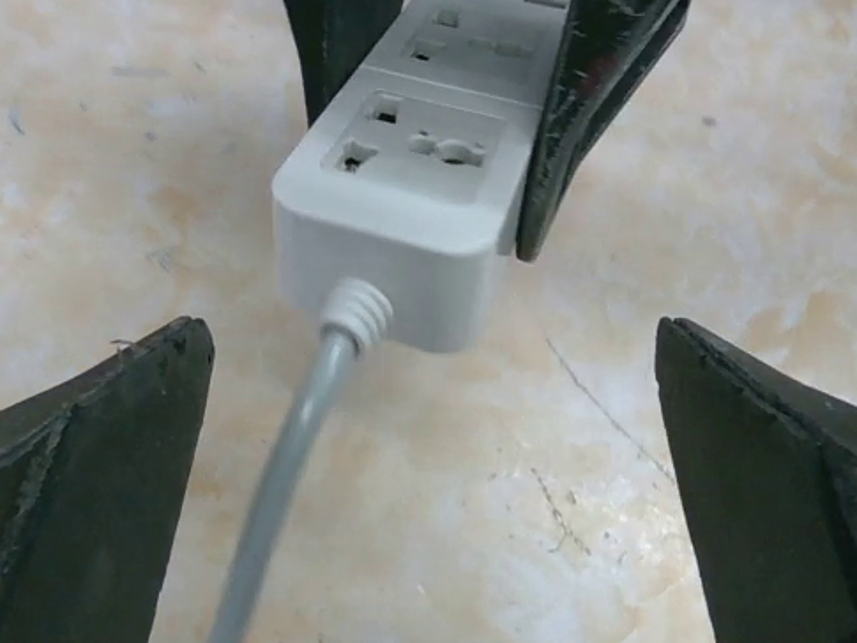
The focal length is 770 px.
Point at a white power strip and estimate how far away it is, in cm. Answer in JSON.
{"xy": [400, 175], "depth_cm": 16.3}
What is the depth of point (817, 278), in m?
0.313
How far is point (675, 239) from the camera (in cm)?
31.8
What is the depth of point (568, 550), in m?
0.249
